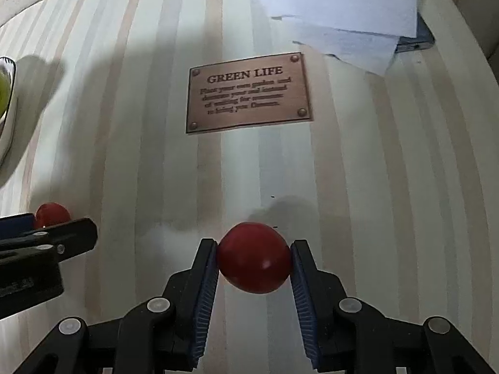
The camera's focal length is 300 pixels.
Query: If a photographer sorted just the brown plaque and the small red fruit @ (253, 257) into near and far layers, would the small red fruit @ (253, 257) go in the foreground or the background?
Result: the foreground
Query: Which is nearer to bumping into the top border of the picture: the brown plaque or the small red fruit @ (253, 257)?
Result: the brown plaque
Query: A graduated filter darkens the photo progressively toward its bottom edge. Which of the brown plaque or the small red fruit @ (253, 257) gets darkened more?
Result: the small red fruit
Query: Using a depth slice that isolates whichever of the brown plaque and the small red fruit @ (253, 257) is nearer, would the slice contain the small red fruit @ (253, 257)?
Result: yes
